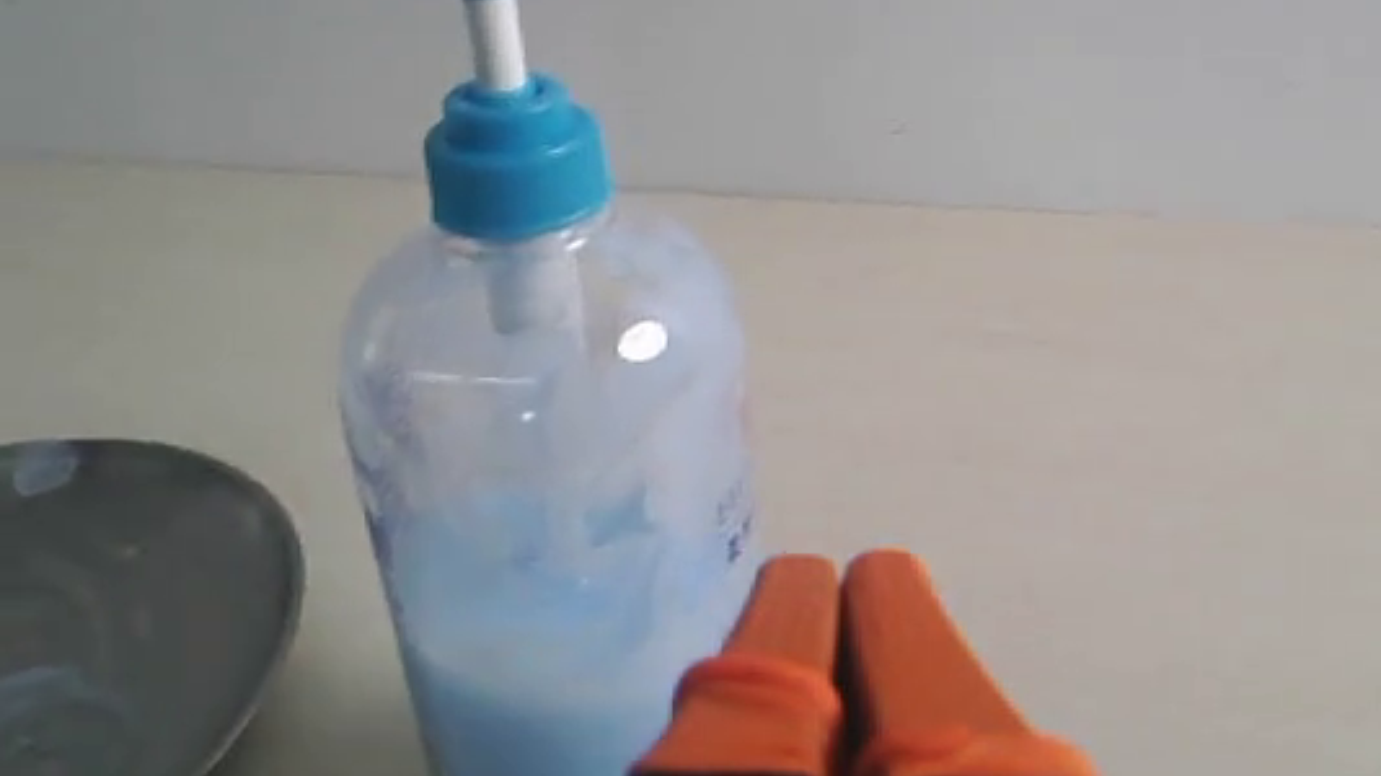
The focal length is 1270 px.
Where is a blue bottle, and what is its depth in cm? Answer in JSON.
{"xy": [557, 503], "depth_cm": 25.9}
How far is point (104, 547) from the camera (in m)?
0.485
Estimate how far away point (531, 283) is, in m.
0.257
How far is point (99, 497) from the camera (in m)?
0.508
